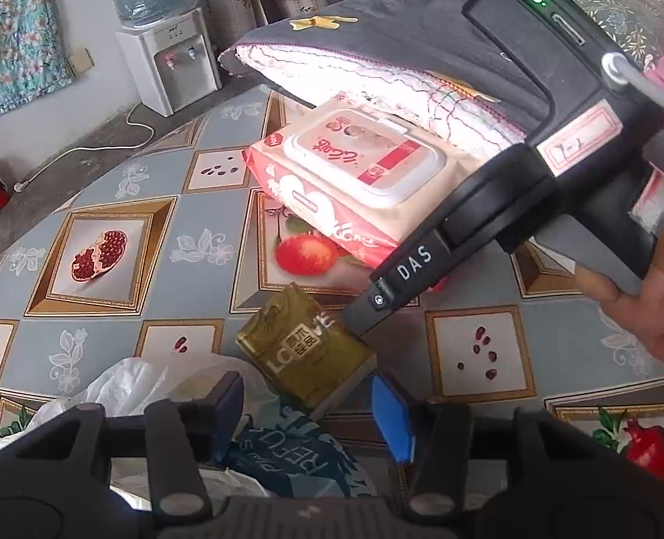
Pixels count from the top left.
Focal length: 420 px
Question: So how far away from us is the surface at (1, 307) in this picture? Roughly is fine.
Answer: 34 centimeters

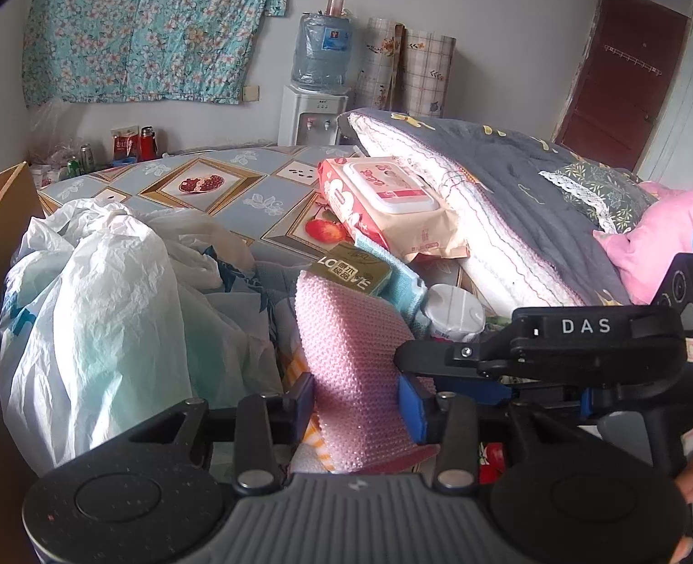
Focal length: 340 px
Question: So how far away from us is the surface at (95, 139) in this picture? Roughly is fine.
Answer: 134 centimeters

